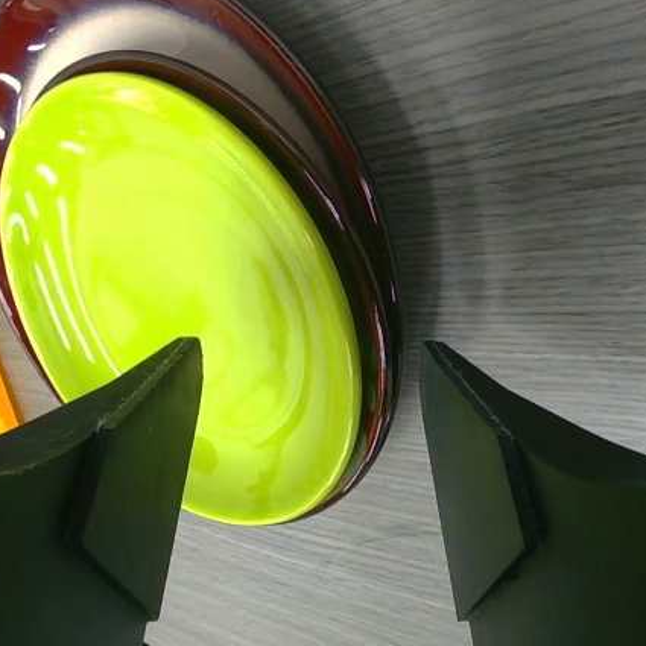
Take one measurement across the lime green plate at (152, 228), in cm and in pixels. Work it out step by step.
True span ≈ 14.4 cm
Edges: (65, 81), (295, 516)
Span in the image = sqrt((295 - 65)^2 + (516 - 81)^2) = 492 px
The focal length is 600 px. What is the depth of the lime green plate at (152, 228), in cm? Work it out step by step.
Distance from the camera = focal length * true span / span in the image = 600 * 14.4 / 492 = 17.6 cm
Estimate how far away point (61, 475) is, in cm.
7.0
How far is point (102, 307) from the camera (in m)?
0.210
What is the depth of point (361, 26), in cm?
15.3
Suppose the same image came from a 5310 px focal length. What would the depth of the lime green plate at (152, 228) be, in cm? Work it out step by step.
Distance from the camera = focal length * true span / span in the image = 5310 * 14.4 / 492 = 155.4 cm
